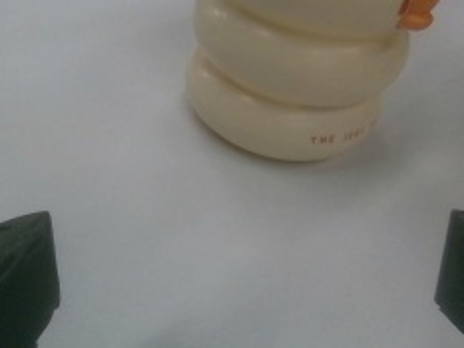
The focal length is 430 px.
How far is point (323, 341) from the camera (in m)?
0.151
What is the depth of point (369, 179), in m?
0.216
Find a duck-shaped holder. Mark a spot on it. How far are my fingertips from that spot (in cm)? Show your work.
Where the fingertips would meet: pixel (242, 231), depth ≈ 11.4 cm
Duck-shaped holder: pixel (303, 24), depth ≈ 16.0 cm
Ahead = object depth - fingertip depth = 16.0 - 11.4 = 4.6 cm
Right of the fingertips ≈ 2.7 cm
Down from the fingertips ≈ -7.4 cm
Straight-line distance = √(ahead² + right² + down²) = √(4.6² + 2.7² + (-7.4)²) = 9.1 cm
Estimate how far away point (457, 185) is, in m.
0.223
